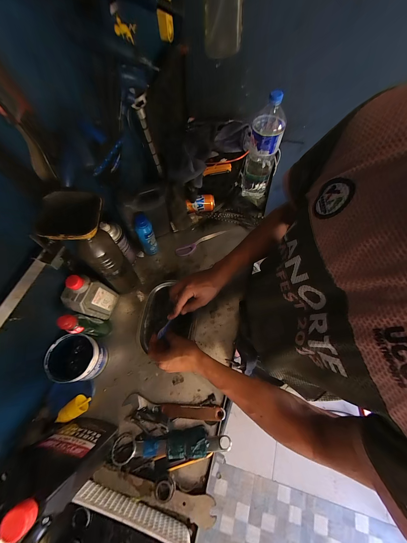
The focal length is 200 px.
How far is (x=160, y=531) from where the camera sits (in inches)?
14.05

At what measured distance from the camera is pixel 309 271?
0.829ft

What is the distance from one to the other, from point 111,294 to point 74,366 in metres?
0.19

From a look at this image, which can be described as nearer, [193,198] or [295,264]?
[295,264]

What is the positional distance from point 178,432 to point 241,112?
109.6 cm

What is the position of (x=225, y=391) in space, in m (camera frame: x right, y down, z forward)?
(0.043, 0.229, 0.374)

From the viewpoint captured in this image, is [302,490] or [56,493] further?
[302,490]

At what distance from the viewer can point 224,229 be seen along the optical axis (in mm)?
686

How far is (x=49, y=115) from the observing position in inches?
11.64

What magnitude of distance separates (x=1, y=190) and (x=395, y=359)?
529 mm

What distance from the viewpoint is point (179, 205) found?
0.67 metres

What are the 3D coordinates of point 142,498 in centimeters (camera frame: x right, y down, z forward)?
(-12.7, 47.1, 40.5)

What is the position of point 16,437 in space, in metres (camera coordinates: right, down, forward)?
(-0.412, 0.365, 0.430)

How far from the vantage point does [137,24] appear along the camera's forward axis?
18.14 inches

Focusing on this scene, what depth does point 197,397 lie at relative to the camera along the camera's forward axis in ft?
1.61

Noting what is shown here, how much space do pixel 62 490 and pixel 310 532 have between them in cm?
145.1

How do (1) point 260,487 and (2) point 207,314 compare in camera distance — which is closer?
(2) point 207,314

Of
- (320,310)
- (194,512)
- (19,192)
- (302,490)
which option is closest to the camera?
(320,310)

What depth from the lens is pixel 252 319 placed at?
432 millimetres

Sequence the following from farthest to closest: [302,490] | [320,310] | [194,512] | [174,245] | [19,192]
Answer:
1. [302,490]
2. [174,245]
3. [194,512]
4. [19,192]
5. [320,310]

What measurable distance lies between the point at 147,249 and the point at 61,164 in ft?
1.01

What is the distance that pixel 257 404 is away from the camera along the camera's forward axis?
1.139 ft

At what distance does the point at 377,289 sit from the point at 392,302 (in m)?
0.02
